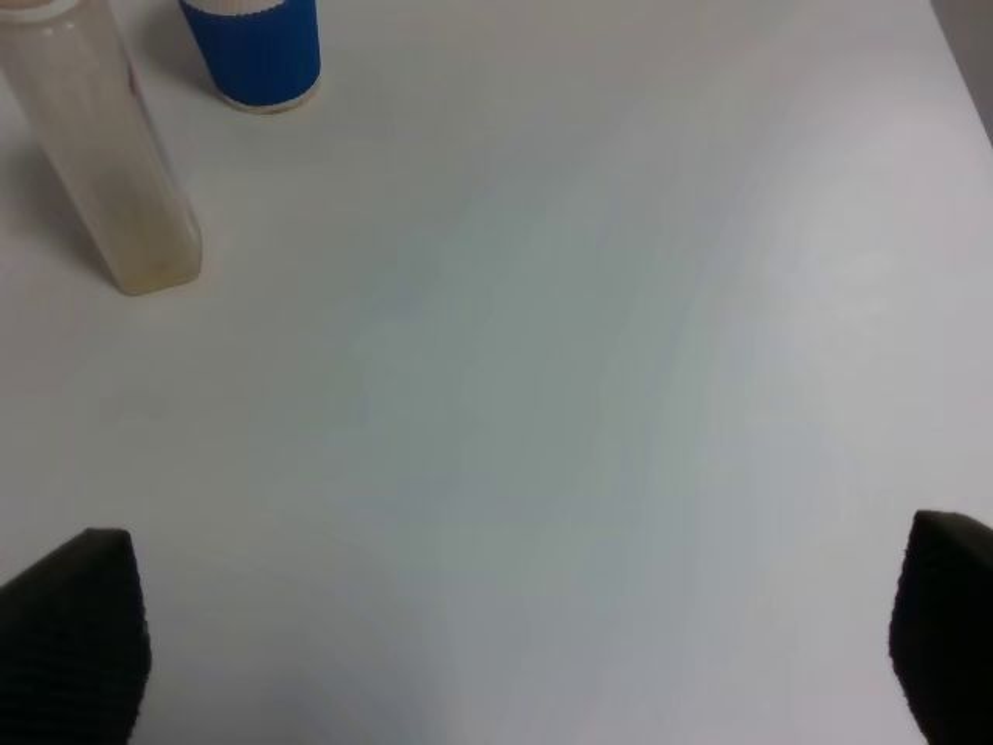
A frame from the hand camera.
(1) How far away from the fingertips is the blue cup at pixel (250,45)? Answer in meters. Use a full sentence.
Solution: The gap from the gripper tips to the blue cup at pixel (250,45) is around 0.407 meters.
